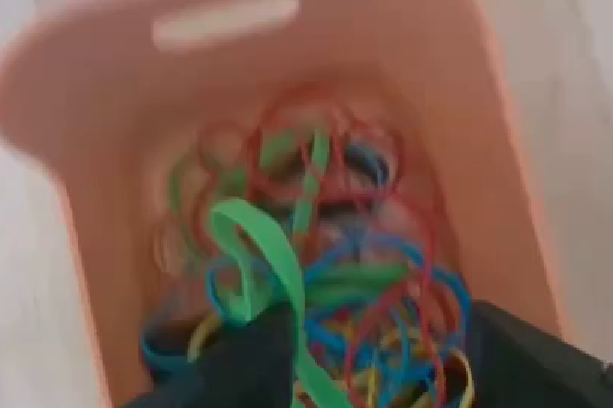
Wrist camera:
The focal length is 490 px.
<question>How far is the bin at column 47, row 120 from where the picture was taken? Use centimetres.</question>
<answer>I'd say 15.5 cm.</answer>
